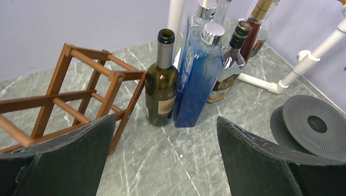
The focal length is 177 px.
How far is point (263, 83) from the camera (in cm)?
61.2
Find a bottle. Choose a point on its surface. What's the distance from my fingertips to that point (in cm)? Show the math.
Where the fingertips would meet: pixel (165, 119), depth ≈ 14.9 cm
Bottle: pixel (165, 119), depth ≈ 47.1 cm
Forward = object depth − fingertip depth = 47.1 − 14.9 = 32.2 cm
Right of the fingertips ≈ -1.3 cm
Down from the fingertips ≈ 3.8 cm
Straight-line distance = √(forward² + right² + down²) = √(32.2² + (-1.3)² + 3.8²) = 32.4 cm
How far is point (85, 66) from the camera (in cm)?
60.0
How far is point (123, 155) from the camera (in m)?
0.454
